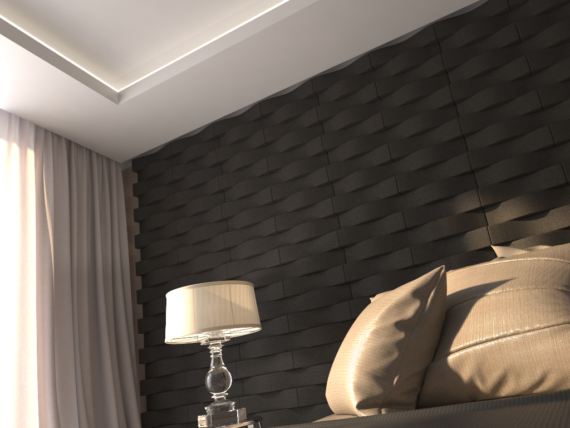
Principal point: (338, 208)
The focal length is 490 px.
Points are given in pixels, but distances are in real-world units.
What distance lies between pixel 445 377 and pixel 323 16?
1.95 m

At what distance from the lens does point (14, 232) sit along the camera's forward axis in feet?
9.09

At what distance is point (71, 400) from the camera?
2.74 metres

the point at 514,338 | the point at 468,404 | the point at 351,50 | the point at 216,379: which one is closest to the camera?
the point at 468,404

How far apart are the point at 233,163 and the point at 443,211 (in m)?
1.45

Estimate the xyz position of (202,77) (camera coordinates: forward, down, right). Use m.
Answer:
(2.89, -0.78, -0.80)

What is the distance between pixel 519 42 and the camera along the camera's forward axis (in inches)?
99.7

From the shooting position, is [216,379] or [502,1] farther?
[502,1]

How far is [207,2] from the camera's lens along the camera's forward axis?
2.58 m

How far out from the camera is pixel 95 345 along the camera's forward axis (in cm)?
308

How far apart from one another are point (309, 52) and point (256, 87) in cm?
45

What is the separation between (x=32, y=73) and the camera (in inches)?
103

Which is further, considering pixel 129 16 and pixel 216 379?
pixel 129 16

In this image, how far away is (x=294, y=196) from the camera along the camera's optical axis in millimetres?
2944

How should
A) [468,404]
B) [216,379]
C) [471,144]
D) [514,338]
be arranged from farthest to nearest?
1. [471,144]
2. [216,379]
3. [514,338]
4. [468,404]

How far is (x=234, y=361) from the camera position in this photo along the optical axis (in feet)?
9.68

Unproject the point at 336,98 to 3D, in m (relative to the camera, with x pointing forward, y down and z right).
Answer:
(2.96, -0.67, -0.01)

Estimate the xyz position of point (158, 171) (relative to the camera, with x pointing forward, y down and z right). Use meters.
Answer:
(3.55, -0.27, -1.31)

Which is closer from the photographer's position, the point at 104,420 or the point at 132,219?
the point at 104,420

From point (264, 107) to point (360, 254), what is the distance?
1.21 m

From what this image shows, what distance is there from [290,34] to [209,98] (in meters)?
0.76

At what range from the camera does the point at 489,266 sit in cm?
151

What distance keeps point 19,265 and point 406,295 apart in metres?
2.38
